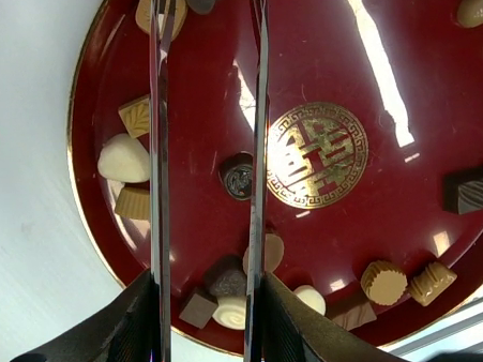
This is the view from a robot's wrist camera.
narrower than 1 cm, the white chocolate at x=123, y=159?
No
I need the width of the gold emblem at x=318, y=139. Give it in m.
Just about 0.065 m.
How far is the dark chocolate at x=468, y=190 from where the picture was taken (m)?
Its depth is about 0.271 m.
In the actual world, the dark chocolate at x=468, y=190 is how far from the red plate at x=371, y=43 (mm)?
It's about 114 mm.
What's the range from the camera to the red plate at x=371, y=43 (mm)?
245 mm from the camera.
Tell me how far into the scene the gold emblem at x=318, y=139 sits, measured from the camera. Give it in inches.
Around 10.5 in.
